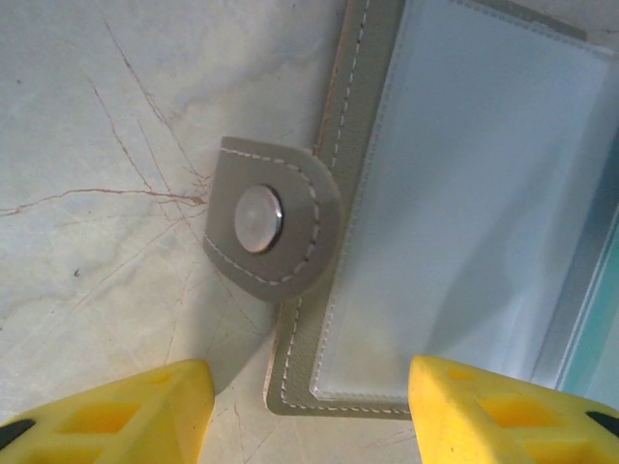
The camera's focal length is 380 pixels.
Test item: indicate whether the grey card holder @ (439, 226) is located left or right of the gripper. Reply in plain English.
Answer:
From what I can see, right.
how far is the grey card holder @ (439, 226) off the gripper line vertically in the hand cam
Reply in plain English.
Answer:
Offset is 0.033 m up.
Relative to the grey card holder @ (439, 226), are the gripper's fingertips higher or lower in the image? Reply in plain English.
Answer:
The gripper's fingertips are lower in the image.
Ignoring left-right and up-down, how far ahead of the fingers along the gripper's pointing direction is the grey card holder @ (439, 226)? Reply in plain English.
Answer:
The grey card holder @ (439, 226) is 0.016 m ahead.
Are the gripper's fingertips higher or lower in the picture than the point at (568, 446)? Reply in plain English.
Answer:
In the picture, the gripper's fingertips appear higher than the point at (568, 446).
